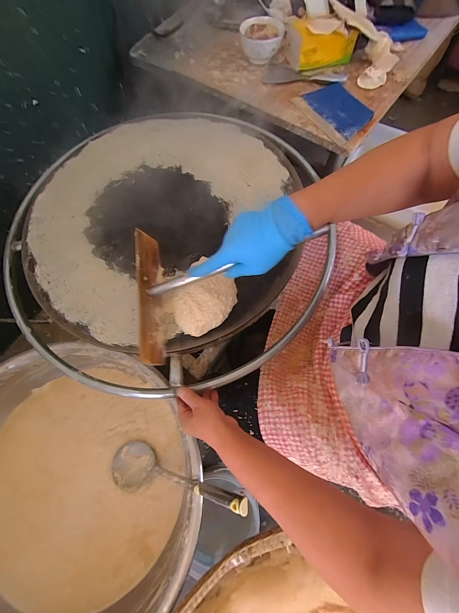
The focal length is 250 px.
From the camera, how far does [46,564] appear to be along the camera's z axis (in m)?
0.52

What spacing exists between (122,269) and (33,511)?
1.983 ft

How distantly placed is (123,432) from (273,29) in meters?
1.16

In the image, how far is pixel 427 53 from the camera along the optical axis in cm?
67.2

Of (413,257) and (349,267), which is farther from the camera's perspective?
(349,267)

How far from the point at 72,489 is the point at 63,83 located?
3.757 feet

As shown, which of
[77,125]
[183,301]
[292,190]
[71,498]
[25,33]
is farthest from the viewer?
[77,125]

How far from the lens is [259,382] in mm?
481

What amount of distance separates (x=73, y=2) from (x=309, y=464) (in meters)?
1.33

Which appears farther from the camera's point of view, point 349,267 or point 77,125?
point 77,125

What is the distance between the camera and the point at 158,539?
1.793ft

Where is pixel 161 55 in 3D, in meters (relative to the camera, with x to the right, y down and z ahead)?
(-0.218, -0.807, 0.795)

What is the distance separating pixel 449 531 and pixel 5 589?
819 millimetres

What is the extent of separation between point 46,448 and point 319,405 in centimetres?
67.7

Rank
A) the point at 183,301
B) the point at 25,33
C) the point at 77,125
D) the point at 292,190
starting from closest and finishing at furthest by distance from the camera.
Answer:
the point at 183,301, the point at 292,190, the point at 25,33, the point at 77,125

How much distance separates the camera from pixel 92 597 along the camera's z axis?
50.6 cm

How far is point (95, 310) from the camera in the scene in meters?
0.45

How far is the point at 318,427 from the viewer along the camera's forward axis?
410 mm

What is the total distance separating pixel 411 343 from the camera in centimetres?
22.7

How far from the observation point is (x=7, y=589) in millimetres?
506

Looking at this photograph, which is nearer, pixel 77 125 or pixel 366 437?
pixel 366 437

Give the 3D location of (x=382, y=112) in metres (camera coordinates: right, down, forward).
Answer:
(0.383, -0.484, 0.618)

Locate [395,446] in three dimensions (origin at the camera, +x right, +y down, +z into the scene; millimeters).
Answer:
(135, 114, 202)
